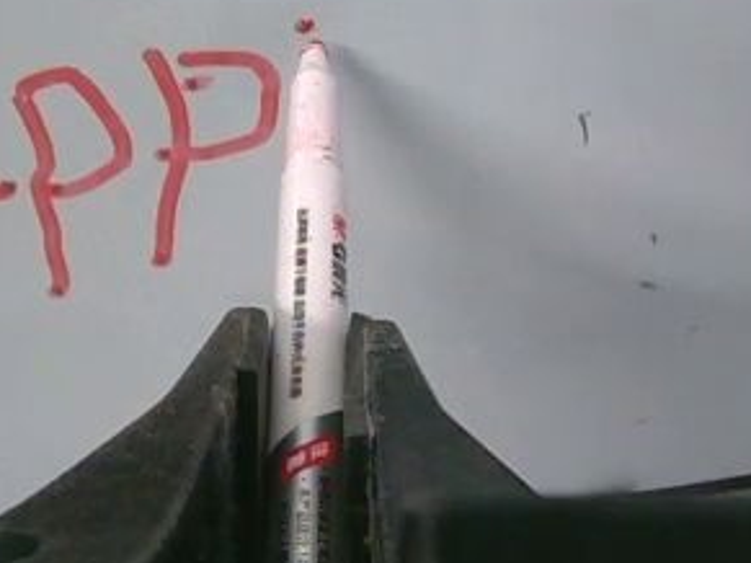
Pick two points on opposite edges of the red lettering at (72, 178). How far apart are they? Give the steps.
Real span ~ 1.8 cm
Opposite edges: (30, 186), (124, 170)
Span in the image = sqrt((124 - 30)**2 + (186 - 170)**2) = 95 px
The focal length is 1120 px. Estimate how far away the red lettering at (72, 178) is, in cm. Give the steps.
Distance = focal length * real span / span in the image = 1120 * 1.8 / 95 = 21.2 cm
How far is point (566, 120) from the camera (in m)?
0.215
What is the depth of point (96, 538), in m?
0.080
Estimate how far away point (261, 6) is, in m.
0.191
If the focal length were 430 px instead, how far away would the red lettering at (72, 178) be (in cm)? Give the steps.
Distance = focal length * real span / span in the image = 430 * 1.8 / 95 = 8.1 cm
